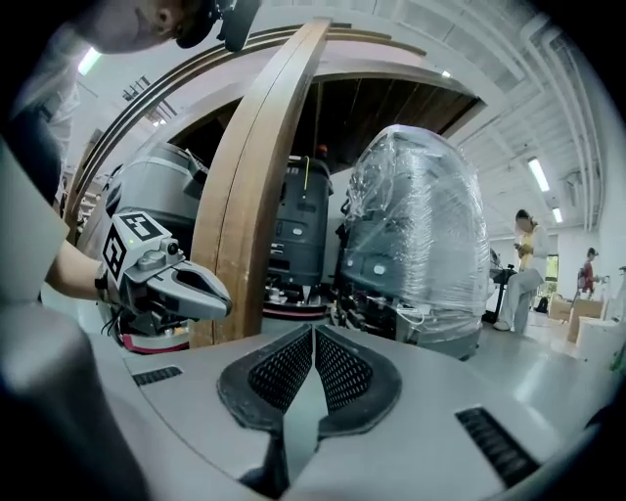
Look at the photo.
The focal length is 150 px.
[request] what depth is the plastic-wrapped machine seen at [421, 226] at
(Unit: cm)
[reply] 43
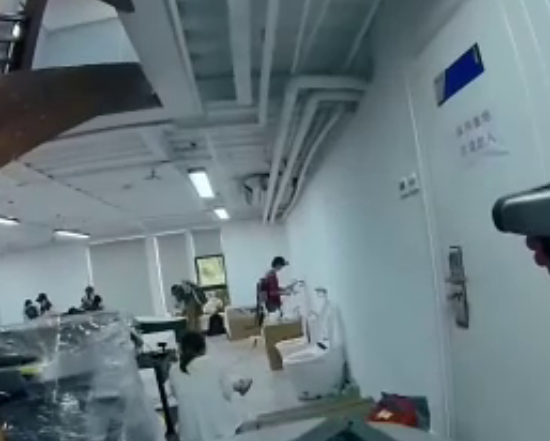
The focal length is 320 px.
[request] what depth is the surface at [48, 180] at
(Unit: cm)
[reply] 353
